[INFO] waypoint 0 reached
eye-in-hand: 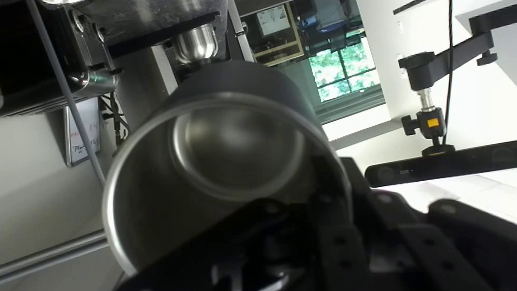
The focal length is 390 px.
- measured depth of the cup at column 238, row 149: 22 cm
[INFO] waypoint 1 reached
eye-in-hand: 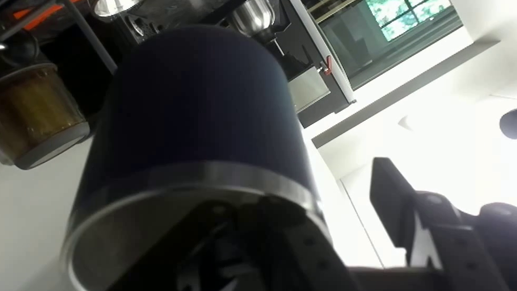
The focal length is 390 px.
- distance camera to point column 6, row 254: 57 cm
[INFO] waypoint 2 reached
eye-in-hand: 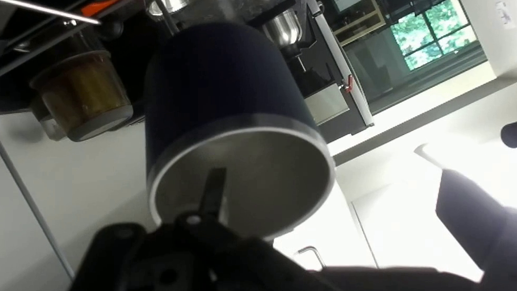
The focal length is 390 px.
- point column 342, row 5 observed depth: 472 cm
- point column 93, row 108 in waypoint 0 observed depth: 141 cm
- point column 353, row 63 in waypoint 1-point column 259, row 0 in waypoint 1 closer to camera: Point column 259, row 0 in waypoint 1
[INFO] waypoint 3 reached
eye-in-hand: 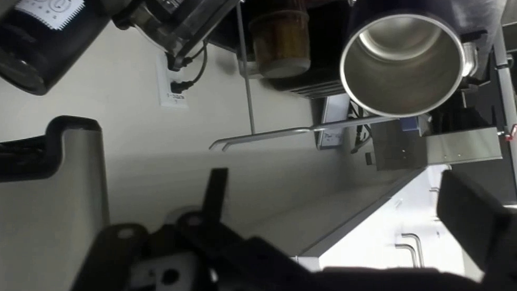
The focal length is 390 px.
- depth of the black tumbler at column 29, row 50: 36 cm
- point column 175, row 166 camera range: 68 cm
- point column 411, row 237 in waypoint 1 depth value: 13 cm
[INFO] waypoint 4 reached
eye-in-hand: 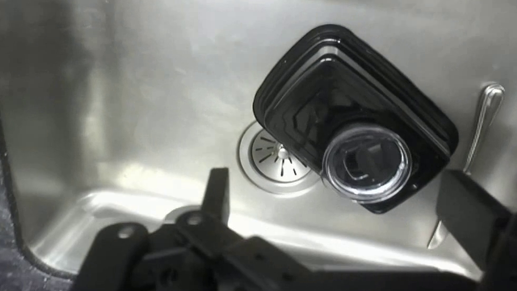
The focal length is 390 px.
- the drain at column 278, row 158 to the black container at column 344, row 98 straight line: 13 cm
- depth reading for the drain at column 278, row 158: 48 cm
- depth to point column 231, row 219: 54 cm
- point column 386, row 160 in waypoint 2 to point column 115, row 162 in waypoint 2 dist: 385 cm
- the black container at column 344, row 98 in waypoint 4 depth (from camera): 38 cm
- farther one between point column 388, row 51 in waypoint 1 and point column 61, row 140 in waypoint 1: Point column 388, row 51 in waypoint 1
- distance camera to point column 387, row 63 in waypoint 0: 442 cm
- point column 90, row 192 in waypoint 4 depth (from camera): 55 cm
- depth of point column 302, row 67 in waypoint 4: 39 cm
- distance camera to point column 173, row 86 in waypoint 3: 70 cm
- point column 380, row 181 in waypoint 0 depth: 46 cm
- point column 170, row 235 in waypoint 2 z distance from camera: 12 cm
